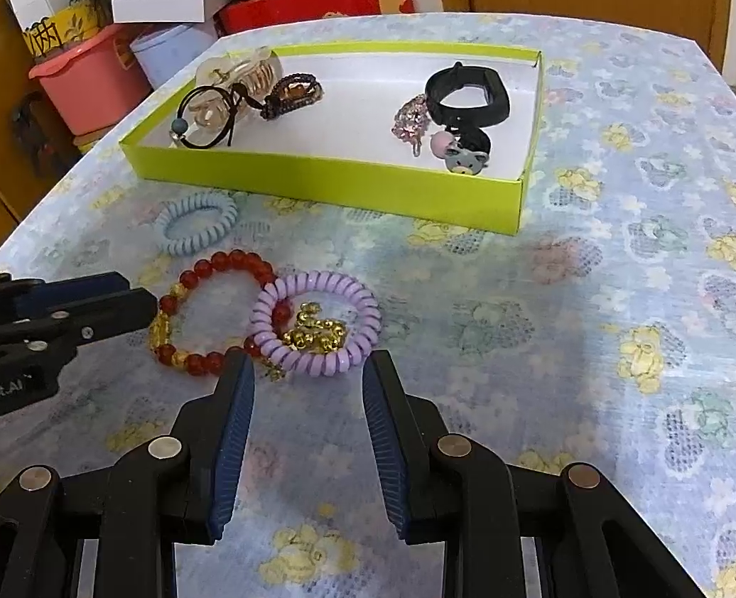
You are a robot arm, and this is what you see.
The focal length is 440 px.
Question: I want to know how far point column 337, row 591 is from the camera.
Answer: About 12.2 centimeters.

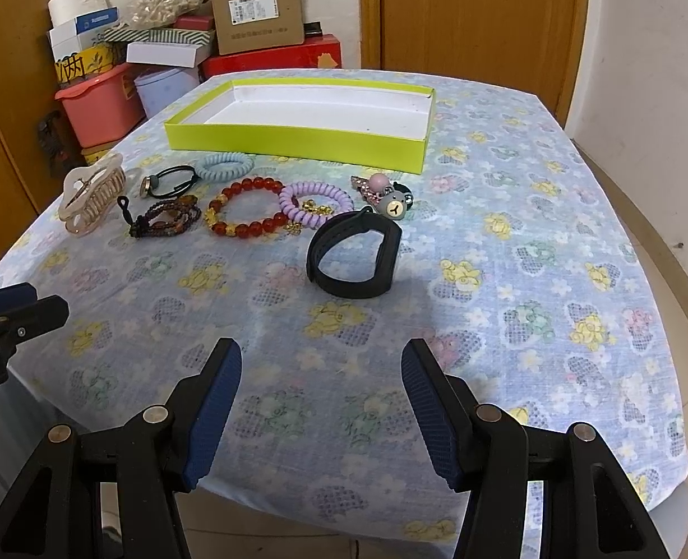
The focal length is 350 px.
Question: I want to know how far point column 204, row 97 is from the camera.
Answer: About 36.8 centimeters.

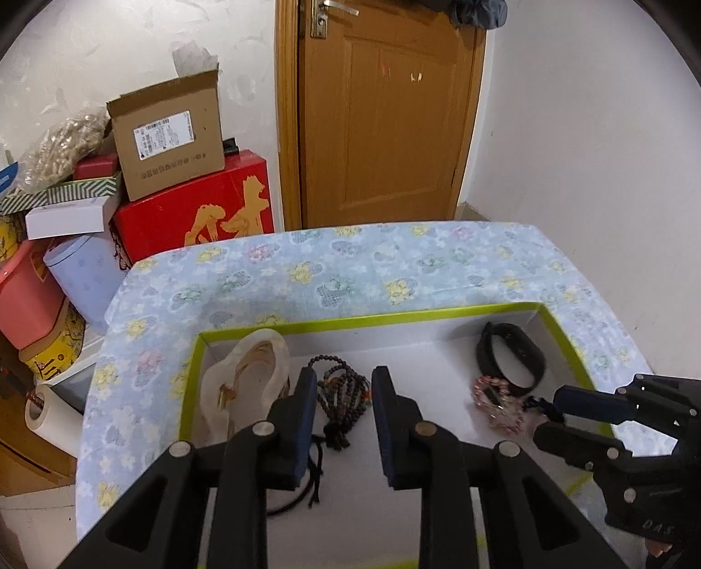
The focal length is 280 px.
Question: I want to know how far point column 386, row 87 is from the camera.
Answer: About 76.5 centimeters.

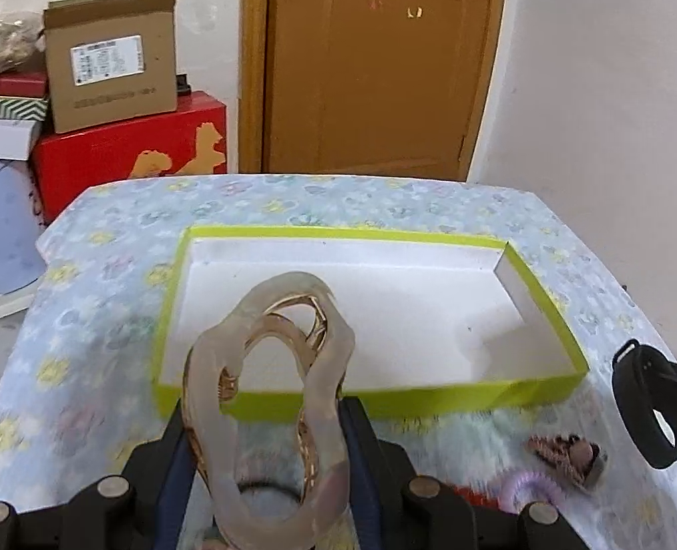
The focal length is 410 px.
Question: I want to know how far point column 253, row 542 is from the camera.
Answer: About 8.0 centimeters.

